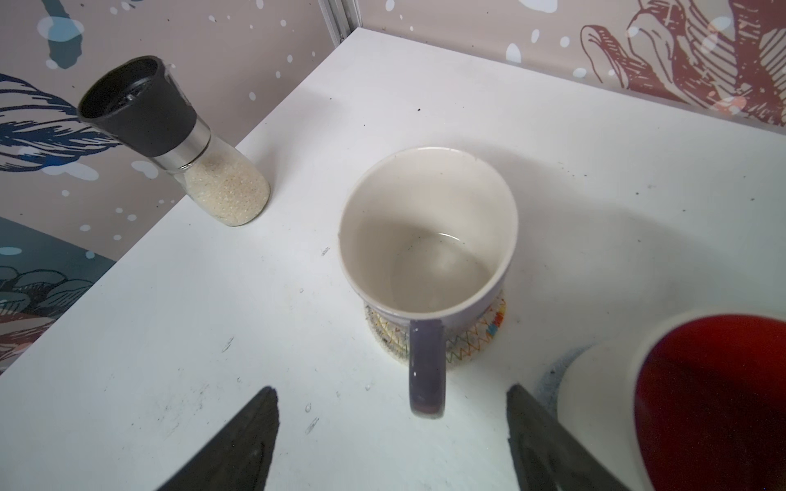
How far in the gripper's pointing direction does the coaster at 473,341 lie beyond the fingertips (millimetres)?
76 millimetres ahead.
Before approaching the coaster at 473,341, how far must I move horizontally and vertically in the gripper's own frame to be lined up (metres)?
Shift 0.054 metres to the right and 0.050 metres down.
